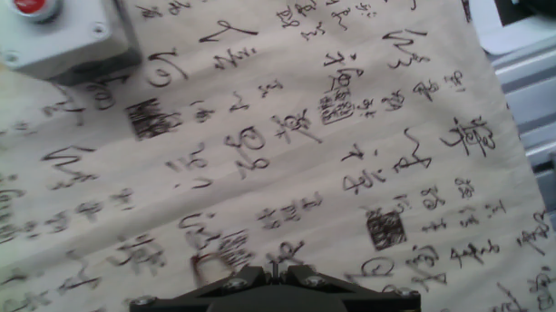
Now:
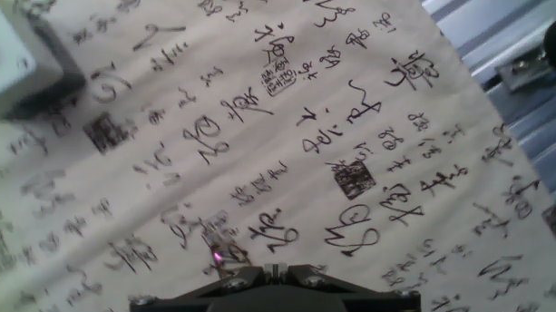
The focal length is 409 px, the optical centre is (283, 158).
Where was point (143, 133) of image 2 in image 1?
[186, 129]
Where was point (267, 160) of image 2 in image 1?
[303, 188]
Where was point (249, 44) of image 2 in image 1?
[317, 67]
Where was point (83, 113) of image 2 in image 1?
[131, 93]
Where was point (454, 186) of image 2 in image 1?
[483, 262]
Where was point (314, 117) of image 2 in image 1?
[361, 156]
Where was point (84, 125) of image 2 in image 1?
[129, 106]
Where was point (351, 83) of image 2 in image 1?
[407, 132]
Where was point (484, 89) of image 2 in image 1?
[534, 172]
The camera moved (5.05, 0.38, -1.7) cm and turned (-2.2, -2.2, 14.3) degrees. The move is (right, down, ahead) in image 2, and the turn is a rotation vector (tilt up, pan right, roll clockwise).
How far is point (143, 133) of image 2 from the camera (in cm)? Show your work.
In image 1: (186, 129)
Lens distortion: small
Corrected for the turn = (186, 129) rotated by (2.2, 2.2, -14.3) degrees = (196, 136)
Disparity in x = 196 - 143 = 53 px
Pixels from centre = 196 - 283 = -87 px
Depth = (focal length * move right - pixels from centre * move ahead) / disparity = (409 * 5.05 - (-87) * (-1.7)) / 53 = (2065.45 - 147.9) / 53 = 1917.55 / 53 = 36.2 cm
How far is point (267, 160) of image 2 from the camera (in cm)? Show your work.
In image 1: (303, 188)
Lens distortion: small
Corrected for the turn = (303, 188) rotated by (2.2, 2.2, -14.3) degrees = (323, 165)
Disparity in x = 323 - 267 = 56 px
Pixels from centre = 323 - 283 = 40 px
Depth = (focal length * move right - pixels from centre * move ahead) / disparity = (409 * 5.05 - 40 * (-1.7)) / 56 = (2065.45 - (-68)) / 56 = 2133.45 / 56 = 38.1 cm
